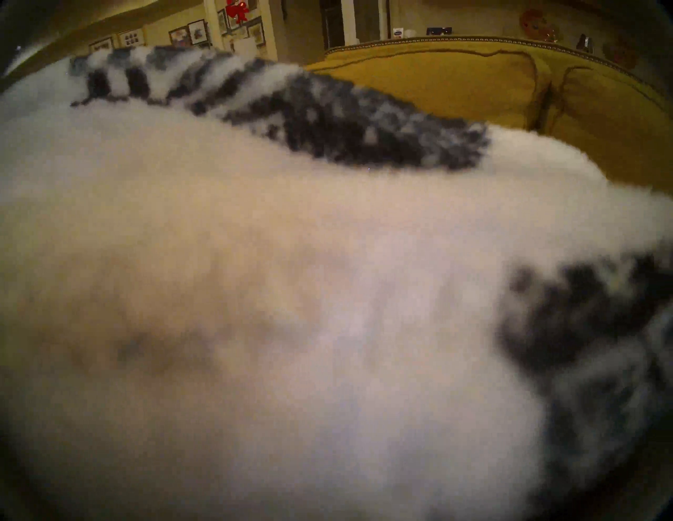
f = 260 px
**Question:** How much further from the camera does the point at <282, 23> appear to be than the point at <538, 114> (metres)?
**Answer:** 2.238 meters.

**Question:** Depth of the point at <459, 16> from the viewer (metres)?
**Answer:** 1.384 meters.

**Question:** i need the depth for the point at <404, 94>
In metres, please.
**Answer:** 0.435 meters.

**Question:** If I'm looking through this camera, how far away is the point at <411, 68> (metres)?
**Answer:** 0.427 meters.

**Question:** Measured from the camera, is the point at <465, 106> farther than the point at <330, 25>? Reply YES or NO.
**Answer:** NO.

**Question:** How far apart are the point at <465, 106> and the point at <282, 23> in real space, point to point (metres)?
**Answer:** 3.449 meters.

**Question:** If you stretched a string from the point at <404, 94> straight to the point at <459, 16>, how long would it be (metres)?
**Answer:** 1.810 meters.

